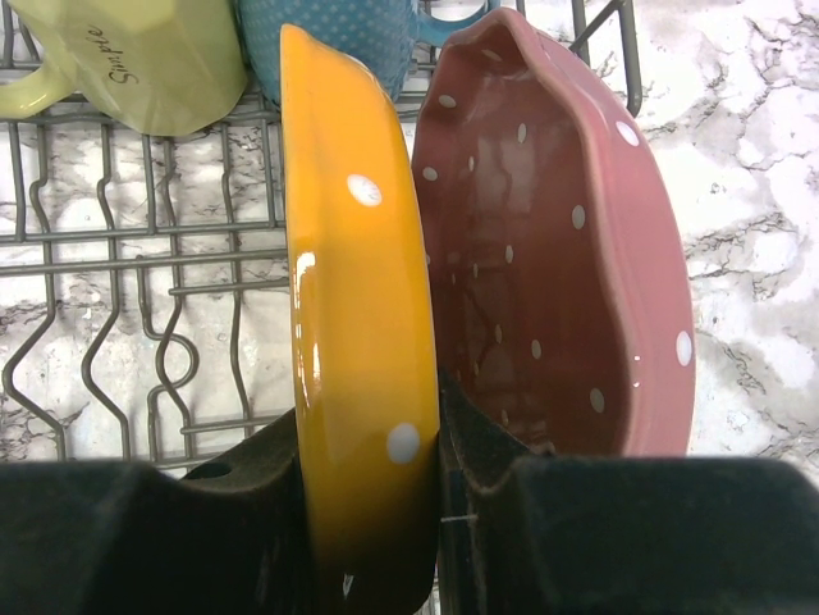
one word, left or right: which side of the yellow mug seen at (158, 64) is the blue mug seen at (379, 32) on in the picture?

Right

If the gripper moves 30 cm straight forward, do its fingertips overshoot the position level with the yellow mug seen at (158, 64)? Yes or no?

Yes

